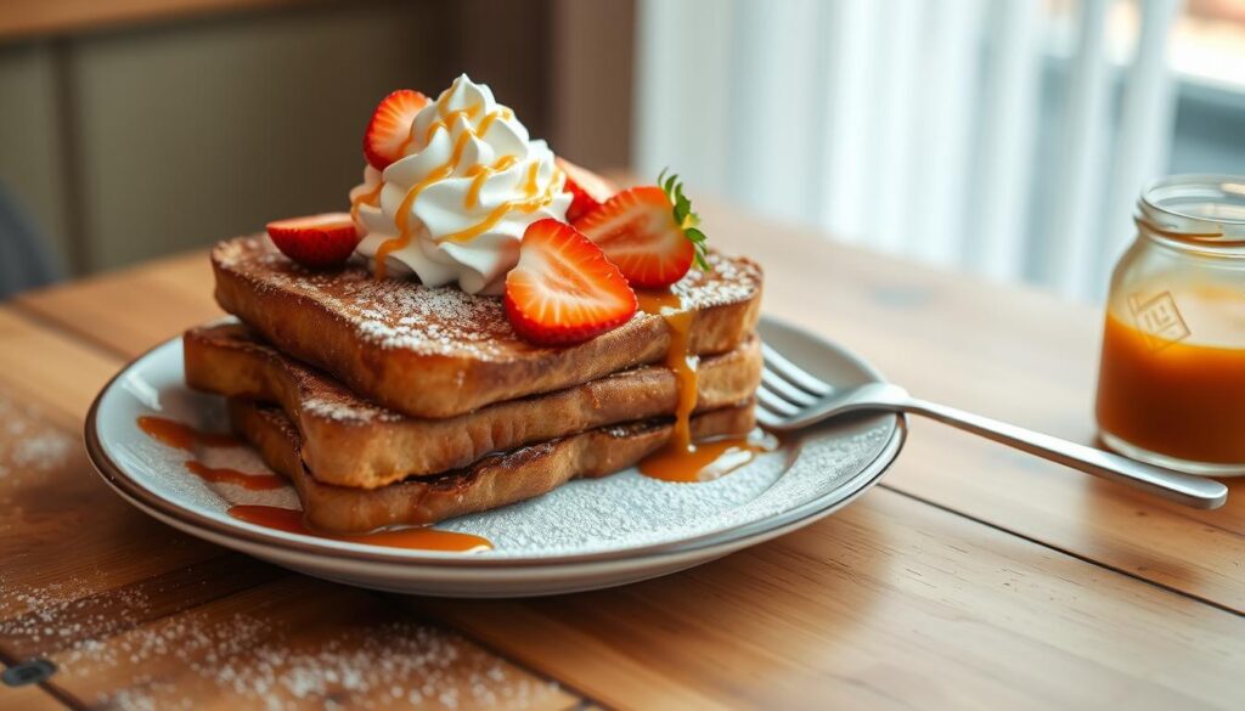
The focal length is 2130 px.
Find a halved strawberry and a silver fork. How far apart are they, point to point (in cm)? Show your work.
Halved strawberry: pixel (647, 233), depth ≈ 61.1 cm
Silver fork: pixel (824, 404), depth ≈ 62.9 cm
Difference across the image ≈ 7.2 cm
Depth difference = 62.9 - 61.1 = 1.8 cm
Total distance = √(difference across the image² + depth difference²) = √(7.2² + 1.8²) = 7.4 cm
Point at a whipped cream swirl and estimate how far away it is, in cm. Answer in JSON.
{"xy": [460, 195], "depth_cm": 60.9}
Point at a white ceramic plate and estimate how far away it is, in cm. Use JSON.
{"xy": [522, 530], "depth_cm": 56.4}
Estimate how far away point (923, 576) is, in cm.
56.0
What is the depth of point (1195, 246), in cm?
60.8
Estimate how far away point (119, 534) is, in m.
0.57
